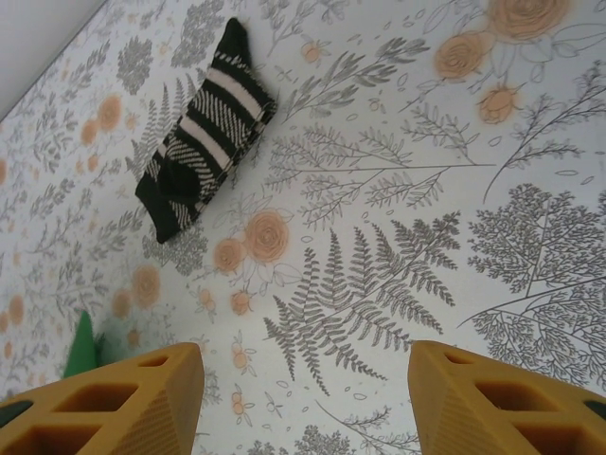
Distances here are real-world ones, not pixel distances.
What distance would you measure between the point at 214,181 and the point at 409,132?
0.15 m

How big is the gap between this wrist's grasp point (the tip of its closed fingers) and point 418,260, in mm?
150

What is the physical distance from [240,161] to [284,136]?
4.4cm

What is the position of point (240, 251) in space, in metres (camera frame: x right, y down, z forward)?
(-0.051, 0.020, 0.297)

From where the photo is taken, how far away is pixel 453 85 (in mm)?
222

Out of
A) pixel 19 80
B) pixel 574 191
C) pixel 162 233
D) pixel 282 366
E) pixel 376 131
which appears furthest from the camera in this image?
pixel 19 80

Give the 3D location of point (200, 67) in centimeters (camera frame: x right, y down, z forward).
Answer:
(-9.3, -14.3, 33.4)

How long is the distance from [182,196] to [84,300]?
0.633ft

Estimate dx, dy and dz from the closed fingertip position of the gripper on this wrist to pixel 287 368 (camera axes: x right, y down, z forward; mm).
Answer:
(-13, 68, 175)

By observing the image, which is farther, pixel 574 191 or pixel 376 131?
pixel 376 131

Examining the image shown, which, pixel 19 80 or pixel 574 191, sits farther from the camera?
pixel 19 80

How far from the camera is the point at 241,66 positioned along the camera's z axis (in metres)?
0.29

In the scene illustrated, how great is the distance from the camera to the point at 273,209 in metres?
0.28

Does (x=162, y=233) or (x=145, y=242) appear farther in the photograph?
(x=145, y=242)

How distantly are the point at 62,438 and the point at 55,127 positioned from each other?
0.51 meters

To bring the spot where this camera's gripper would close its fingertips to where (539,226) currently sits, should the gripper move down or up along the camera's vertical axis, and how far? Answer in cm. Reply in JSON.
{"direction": "up", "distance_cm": 3.5}

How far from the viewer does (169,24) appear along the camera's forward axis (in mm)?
361

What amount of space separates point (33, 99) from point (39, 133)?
5.4 centimetres

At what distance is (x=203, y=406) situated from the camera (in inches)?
12.07

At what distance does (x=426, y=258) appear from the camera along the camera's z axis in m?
0.22

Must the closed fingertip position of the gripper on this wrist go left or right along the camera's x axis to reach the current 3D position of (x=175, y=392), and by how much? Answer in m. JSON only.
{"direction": "left", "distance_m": 0.027}

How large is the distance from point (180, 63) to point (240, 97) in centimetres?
10.6

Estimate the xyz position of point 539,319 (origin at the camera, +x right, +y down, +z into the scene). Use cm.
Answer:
(12.3, 4.9, 19.3)

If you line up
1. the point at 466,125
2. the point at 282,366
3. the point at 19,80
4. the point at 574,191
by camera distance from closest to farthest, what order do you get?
1. the point at 574,191
2. the point at 466,125
3. the point at 282,366
4. the point at 19,80

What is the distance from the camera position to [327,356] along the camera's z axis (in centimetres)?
25.3

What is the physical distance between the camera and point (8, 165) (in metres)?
0.52

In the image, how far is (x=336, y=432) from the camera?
246 millimetres
